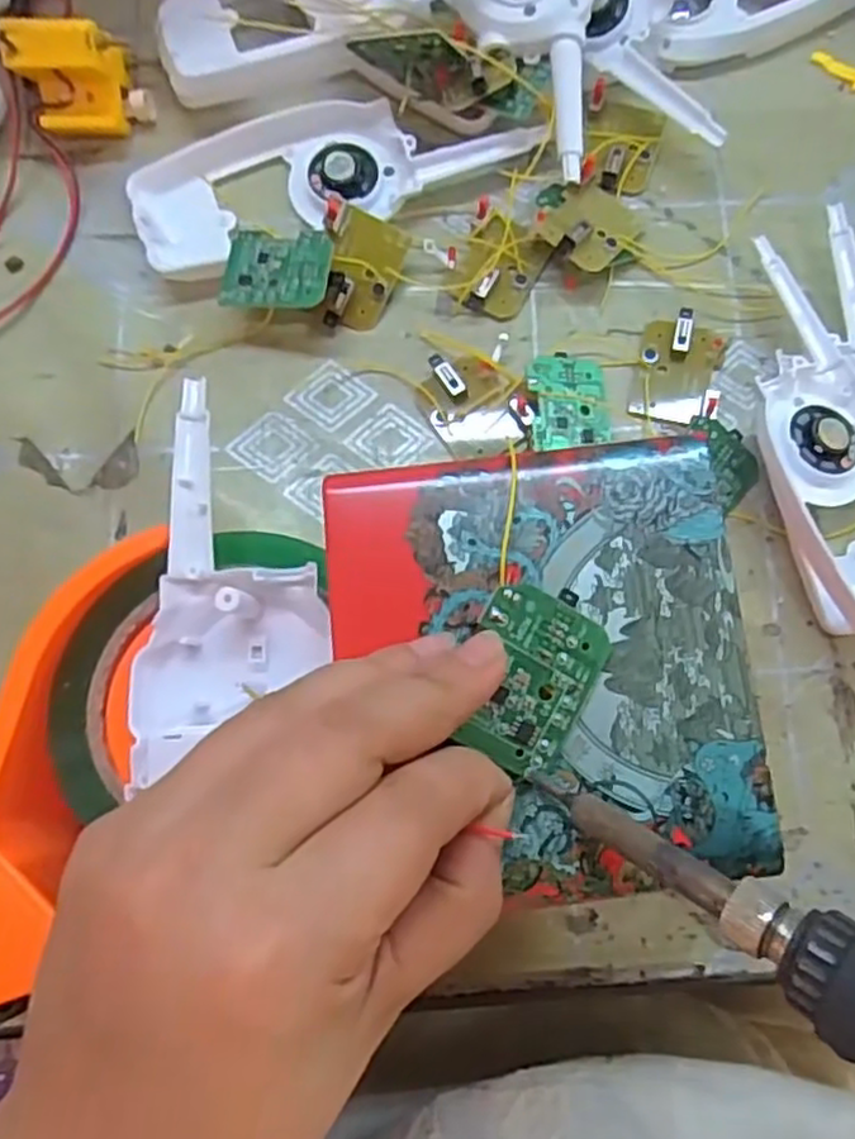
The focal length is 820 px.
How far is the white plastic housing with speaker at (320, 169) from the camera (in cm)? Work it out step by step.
Endpoints: (146, 261), (543, 125)
Physical size ≈ 17.3 cm
Size in the image = √((543 − 146)² + (261 − 125)²) = 420 px
Depth = focal length × physical size / size in the image = 820 × 17.3 / 420 = 33.8 cm
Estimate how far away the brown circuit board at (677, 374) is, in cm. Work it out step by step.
Endpoints: (689, 308), (668, 424)
Physical size ≈ 4.7 cm
Size in the image = √((689 − 668)² + (424 − 308)²) = 118 px
Depth = focal length × physical size / size in the image = 820 × 4.7 / 118 = 32.7 cm
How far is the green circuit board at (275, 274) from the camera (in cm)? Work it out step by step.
Endpoints: (224, 269), (330, 269)
Physical size ≈ 4.1 cm
Size in the image = 330 − 224 = 106 px
Depth = focal length × physical size / size in the image = 820 × 4.1 / 106 = 31.7 cm
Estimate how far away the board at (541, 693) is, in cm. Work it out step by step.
Endpoints: (563, 600), (483, 755)
Physical size ≈ 4.3 cm
Size in the image = √((563 − 483)² + (755 − 600)²) = 174 px
Depth = focal length × physical size / size in the image = 820 × 4.3 / 174 = 20.3 cm
